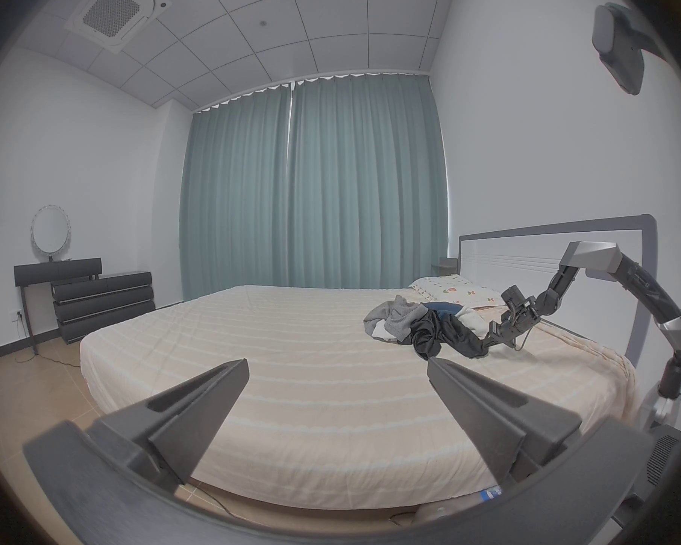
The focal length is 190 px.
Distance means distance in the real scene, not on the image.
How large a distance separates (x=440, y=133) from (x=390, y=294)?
181.8cm

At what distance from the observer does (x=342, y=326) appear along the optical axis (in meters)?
0.834

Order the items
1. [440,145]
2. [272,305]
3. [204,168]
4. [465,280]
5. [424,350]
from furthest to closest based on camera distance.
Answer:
[204,168]
[440,145]
[465,280]
[272,305]
[424,350]

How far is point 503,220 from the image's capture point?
0.947 m

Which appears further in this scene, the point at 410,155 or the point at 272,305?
the point at 410,155

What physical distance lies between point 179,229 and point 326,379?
2.870m

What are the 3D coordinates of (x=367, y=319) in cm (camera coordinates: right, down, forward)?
(11.6, 20.0, 82.2)

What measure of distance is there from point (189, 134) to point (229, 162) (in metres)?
1.075

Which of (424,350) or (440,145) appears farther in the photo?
(440,145)

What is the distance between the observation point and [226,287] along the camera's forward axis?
2.152 meters

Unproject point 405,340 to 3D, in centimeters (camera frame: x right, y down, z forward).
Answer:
(23.1, 24.2, 65.2)

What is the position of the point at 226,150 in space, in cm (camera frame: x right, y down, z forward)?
(-142.4, -152.6, 195.8)

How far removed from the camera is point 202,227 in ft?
6.908

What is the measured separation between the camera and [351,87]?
1.715 metres

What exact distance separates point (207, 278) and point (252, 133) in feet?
6.175

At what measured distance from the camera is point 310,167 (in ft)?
6.176

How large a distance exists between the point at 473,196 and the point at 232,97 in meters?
3.141

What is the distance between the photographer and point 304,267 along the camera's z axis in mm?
2012

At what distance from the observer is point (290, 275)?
79.69 inches

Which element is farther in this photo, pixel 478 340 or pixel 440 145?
pixel 440 145

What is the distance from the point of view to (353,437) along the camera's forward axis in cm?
29.3

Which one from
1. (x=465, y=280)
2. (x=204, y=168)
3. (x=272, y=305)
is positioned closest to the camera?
(x=272, y=305)

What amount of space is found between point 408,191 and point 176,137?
3.103 m
